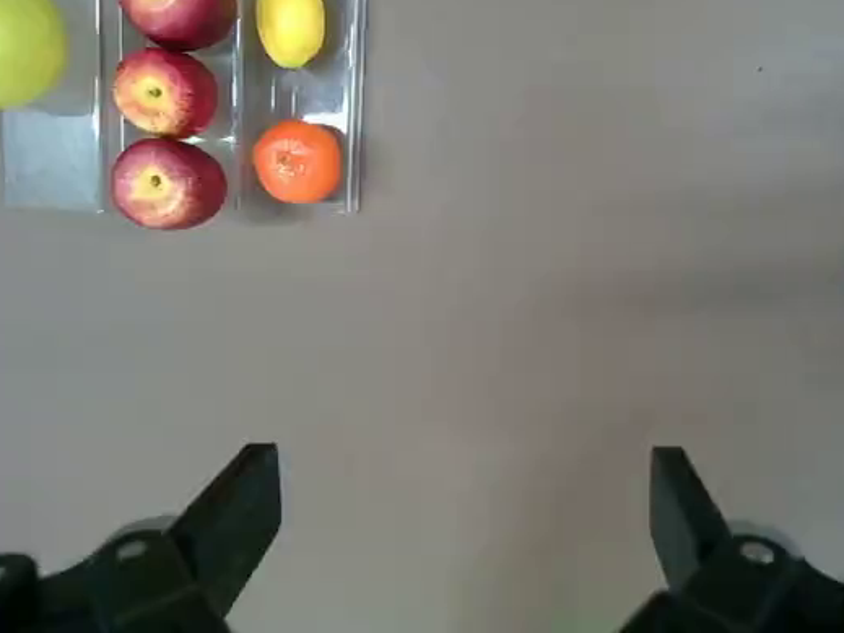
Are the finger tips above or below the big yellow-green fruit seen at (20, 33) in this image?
In the image, the finger tips are below the big yellow-green fruit seen at (20, 33).
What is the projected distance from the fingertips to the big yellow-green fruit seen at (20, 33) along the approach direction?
Depth-wise, along the approach, the big yellow-green fruit seen at (20, 33) lies in front of the fingers by 26.8 cm.
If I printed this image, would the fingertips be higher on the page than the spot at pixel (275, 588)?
Yes.
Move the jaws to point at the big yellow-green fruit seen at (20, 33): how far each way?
The end effector points straight at the big yellow-green fruit seen at (20, 33) after shifting 31.0 cm left and 15.9 cm up.
